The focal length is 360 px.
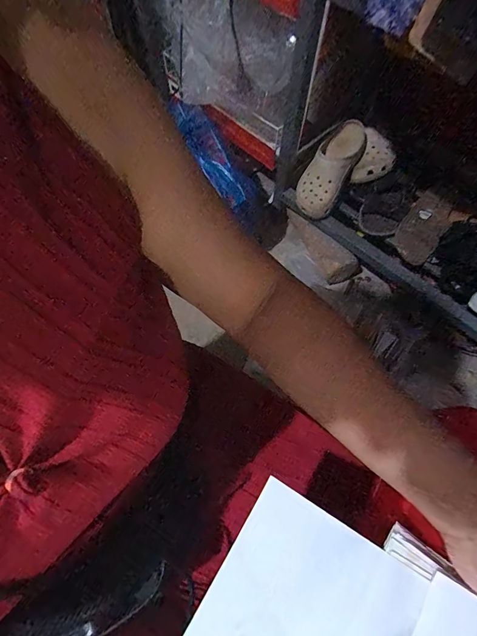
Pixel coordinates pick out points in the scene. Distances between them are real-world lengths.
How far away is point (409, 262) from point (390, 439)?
709mm

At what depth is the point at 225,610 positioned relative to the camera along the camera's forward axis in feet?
0.748

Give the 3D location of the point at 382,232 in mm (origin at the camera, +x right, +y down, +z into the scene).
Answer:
(346, -206, 855)

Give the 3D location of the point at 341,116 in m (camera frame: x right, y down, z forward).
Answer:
(0.290, -0.563, 0.998)

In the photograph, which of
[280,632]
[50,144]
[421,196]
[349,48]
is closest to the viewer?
[50,144]

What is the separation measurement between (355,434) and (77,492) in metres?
0.186

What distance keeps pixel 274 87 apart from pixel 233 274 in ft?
2.215

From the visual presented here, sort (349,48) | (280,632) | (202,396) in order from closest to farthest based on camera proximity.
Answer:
(280,632) → (202,396) → (349,48)

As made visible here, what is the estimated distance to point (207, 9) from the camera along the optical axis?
0.766 metres

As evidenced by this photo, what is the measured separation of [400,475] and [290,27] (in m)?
0.785

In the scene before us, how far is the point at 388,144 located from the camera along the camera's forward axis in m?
0.857

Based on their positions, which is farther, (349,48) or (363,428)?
(349,48)

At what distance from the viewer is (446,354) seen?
901 mm

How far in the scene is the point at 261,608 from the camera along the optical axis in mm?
224

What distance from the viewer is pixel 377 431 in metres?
0.249

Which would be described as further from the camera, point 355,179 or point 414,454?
point 355,179

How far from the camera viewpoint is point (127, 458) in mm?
199

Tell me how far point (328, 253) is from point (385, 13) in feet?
1.871

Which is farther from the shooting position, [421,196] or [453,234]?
[421,196]

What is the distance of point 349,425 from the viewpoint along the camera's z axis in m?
0.264

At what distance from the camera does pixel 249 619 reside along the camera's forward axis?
22.3 cm

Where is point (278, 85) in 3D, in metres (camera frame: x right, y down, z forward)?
(0.086, -0.500, 0.768)

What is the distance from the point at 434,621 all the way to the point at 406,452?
10.5 centimetres
